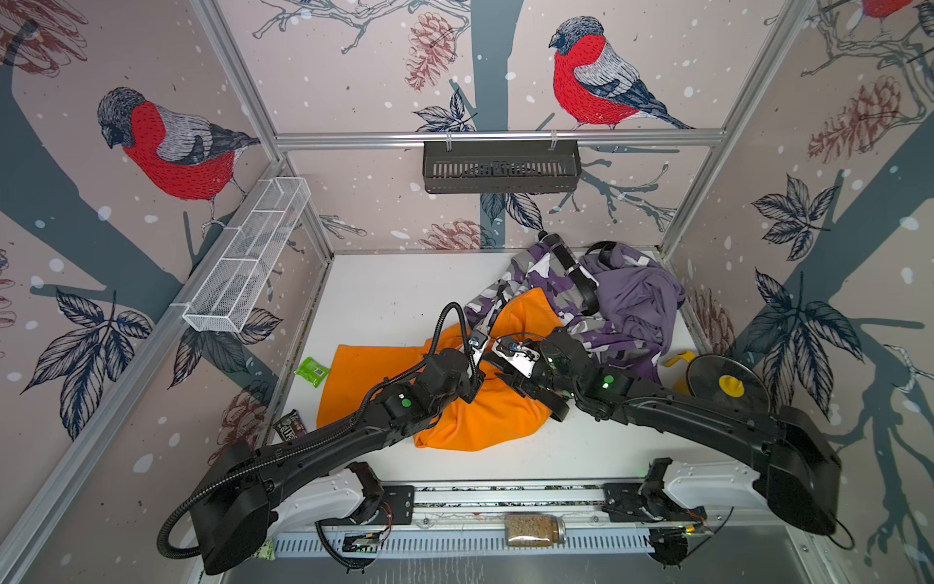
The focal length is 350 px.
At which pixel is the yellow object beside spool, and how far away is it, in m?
(688, 356), 0.849 m
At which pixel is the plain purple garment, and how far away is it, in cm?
(640, 300), 101.3 cm
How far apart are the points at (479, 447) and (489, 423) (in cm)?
5.6
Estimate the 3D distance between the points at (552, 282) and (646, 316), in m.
0.269
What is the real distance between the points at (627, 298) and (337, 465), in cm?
84.2
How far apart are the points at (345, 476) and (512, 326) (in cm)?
51.2
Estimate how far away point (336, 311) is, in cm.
107.6
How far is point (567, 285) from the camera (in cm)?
102.4
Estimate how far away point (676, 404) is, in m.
0.515
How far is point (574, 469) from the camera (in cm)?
80.4
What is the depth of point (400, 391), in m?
0.591
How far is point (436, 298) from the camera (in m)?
1.093
